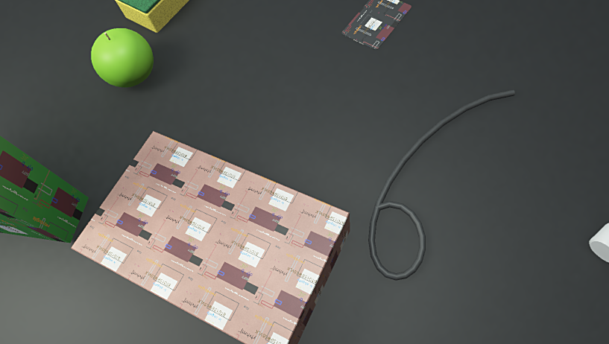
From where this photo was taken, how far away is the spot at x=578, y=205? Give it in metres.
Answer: 0.437 m
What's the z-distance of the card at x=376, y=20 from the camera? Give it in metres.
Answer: 0.568 m
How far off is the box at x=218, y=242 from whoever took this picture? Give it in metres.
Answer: 0.402 m
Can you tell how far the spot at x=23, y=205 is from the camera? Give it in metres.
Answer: 0.406 m
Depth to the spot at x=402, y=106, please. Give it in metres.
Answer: 0.508 m
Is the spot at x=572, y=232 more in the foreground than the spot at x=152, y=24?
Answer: yes
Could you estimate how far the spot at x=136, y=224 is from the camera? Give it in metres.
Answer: 0.418 m
